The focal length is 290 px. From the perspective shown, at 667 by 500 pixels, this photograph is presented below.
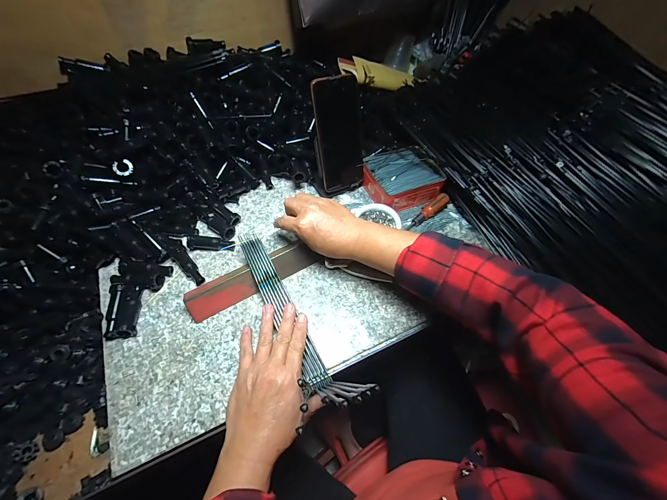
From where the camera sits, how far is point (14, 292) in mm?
367

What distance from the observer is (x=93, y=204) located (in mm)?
416

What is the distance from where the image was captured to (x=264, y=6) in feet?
1.81

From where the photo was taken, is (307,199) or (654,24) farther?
(654,24)

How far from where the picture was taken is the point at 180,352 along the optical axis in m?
0.36

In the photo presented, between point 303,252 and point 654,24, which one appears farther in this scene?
point 654,24

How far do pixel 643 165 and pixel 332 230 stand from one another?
0.45 meters

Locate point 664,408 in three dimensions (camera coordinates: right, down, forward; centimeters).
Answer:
(21.3, 10.2, 18.7)

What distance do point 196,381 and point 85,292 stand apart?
20.5cm

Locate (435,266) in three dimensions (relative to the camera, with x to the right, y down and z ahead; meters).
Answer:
(0.112, 0.018, 0.318)

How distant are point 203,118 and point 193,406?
0.43m

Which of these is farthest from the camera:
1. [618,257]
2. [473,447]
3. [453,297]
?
[473,447]

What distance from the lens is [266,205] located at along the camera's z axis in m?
0.50

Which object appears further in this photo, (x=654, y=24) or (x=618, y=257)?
(x=654, y=24)

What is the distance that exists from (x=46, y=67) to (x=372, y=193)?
578mm

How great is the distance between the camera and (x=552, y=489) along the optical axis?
0.22 m

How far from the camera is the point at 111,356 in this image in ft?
1.16

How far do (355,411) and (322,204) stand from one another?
599mm

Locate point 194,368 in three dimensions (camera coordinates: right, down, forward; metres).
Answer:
(-0.168, 0.144, 0.350)

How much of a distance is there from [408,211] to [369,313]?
0.683 ft

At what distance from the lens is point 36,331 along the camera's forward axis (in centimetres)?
37.6

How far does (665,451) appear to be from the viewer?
0.17m

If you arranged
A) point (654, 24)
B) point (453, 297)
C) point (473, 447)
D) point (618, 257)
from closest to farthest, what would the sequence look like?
point (453, 297), point (618, 257), point (473, 447), point (654, 24)
